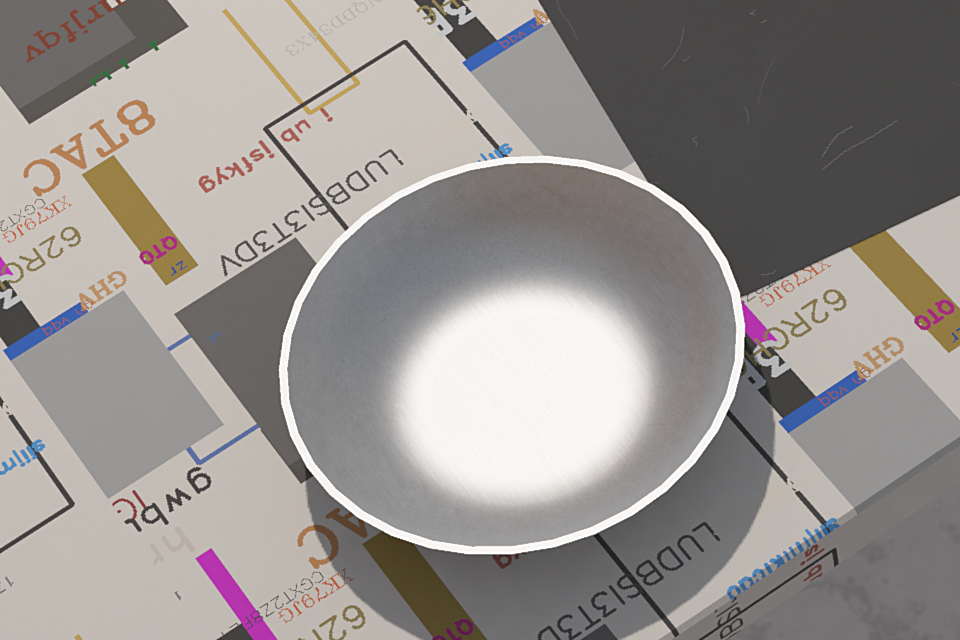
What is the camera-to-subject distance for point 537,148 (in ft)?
4.383

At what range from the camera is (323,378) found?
49.85 inches

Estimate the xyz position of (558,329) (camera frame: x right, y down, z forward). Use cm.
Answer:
(3.0, 0.4, 128.2)

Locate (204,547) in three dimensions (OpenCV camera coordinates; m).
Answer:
(-0.103, 0.085, 1.260)

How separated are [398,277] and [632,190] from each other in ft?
0.317

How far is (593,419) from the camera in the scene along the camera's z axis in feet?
4.127

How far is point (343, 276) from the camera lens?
4.205ft

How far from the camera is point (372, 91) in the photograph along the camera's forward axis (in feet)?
4.479

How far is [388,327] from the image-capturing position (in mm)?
1287

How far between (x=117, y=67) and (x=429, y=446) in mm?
240

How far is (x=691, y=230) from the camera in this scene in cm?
125.9

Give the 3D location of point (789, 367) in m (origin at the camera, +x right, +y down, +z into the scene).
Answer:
(0.116, 0.018, 1.261)

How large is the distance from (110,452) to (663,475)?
0.725 ft

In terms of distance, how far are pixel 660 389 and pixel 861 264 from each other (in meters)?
0.094

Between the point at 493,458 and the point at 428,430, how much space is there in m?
0.029

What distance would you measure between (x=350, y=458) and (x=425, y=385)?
0.048 metres

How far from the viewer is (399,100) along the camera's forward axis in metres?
1.360

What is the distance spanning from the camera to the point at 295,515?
4.138 feet
